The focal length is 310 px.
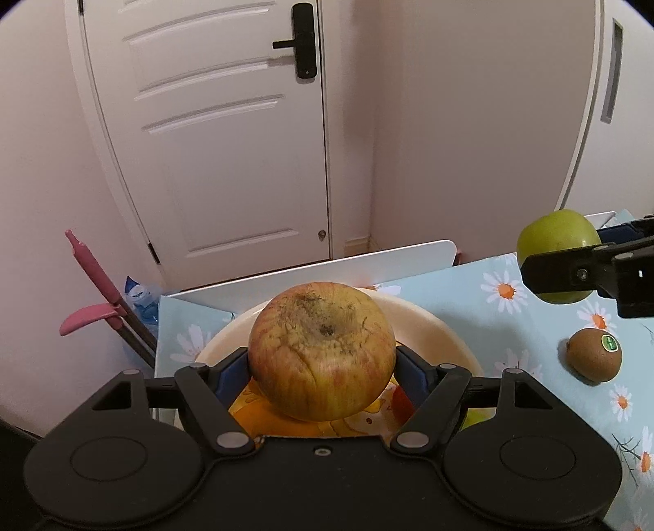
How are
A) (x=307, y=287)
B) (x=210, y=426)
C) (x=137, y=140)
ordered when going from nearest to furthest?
(x=210, y=426), (x=307, y=287), (x=137, y=140)

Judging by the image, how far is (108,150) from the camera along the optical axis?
2.595ft

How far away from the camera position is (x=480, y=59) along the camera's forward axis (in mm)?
424

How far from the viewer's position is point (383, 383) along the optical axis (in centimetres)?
12.5

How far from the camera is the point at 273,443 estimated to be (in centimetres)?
6.1

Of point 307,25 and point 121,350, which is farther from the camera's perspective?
point 121,350

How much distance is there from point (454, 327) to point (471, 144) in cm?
51.6

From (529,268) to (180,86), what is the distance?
1.044m

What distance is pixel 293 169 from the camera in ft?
3.541

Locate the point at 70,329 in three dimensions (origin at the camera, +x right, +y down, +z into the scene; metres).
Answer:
(-0.346, 0.064, 0.307)

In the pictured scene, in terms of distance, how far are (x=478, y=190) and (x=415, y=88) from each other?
361 mm

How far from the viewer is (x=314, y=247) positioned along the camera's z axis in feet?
4.511

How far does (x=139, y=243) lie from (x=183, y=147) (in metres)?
0.448

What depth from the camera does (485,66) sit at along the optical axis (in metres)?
0.423

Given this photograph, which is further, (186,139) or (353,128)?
(353,128)

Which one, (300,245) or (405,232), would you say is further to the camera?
(300,245)

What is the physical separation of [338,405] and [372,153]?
1.150m

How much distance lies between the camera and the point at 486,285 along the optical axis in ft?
0.909

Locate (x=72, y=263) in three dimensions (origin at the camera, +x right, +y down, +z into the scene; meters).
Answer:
(-0.705, -0.055, 0.640)

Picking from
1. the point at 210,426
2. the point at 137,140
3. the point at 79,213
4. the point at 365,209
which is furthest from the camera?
the point at 365,209

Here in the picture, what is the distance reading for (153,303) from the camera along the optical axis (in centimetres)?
70.0

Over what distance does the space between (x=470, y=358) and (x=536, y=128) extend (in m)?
0.451

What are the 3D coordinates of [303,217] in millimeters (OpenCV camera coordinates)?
(-83, -270, 1249)
